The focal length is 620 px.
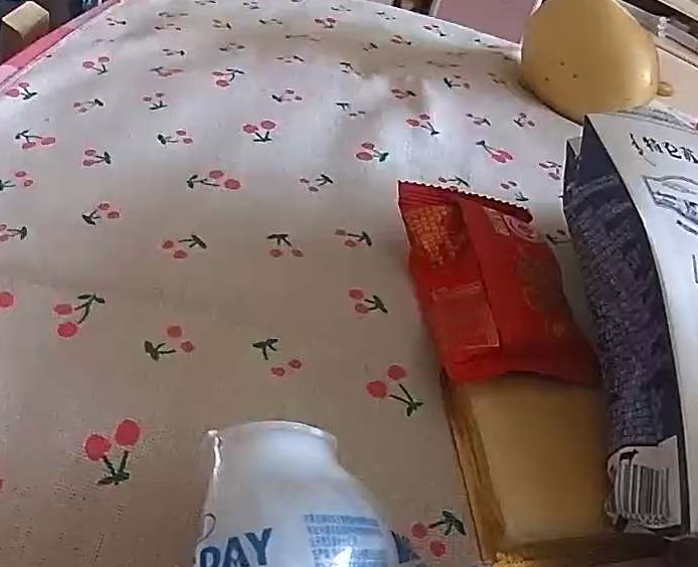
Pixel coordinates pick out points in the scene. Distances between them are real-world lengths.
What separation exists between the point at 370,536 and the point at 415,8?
1.42 metres

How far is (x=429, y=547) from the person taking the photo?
13.5 cm

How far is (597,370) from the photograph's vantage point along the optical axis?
0.565 feet

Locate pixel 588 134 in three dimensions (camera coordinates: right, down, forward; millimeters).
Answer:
(74, -50, 181)

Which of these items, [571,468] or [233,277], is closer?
[571,468]

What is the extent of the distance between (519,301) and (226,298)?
0.280ft

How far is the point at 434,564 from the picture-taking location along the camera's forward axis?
13.2cm

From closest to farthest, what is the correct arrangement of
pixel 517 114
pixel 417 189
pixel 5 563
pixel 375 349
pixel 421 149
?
1. pixel 5 563
2. pixel 375 349
3. pixel 417 189
4. pixel 421 149
5. pixel 517 114

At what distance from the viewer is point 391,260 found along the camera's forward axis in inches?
8.12

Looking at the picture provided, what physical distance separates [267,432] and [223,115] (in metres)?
0.18

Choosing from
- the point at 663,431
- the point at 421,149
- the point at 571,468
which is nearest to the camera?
the point at 663,431

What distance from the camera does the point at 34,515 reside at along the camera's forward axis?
120mm

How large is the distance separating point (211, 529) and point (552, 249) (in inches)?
5.93

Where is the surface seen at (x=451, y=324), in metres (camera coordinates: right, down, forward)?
(0.029, 0.011, 0.176)

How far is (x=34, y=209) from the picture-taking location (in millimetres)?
191

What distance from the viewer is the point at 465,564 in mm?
134

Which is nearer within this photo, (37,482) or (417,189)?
(37,482)

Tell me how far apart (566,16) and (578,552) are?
283 millimetres

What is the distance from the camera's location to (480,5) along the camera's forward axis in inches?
48.03

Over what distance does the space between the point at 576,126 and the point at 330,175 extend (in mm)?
173

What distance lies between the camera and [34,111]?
23.7 centimetres

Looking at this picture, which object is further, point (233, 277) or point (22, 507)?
point (233, 277)

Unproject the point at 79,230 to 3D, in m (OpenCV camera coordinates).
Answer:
(-0.086, -0.021, 0.187)
